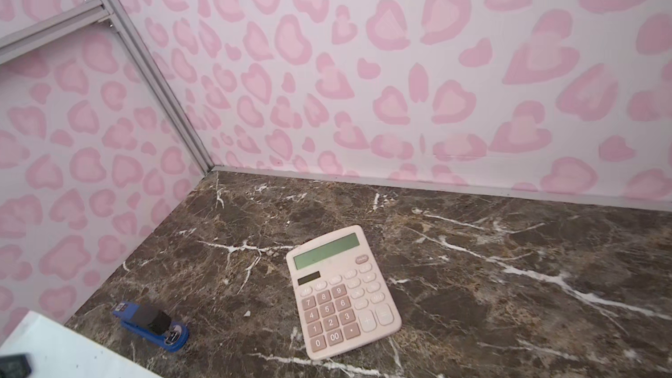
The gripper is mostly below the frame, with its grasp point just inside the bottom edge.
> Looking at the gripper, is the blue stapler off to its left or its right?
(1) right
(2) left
2
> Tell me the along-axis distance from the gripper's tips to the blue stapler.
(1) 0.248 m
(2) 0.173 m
1
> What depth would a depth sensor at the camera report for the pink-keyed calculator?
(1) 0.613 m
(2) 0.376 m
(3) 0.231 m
2
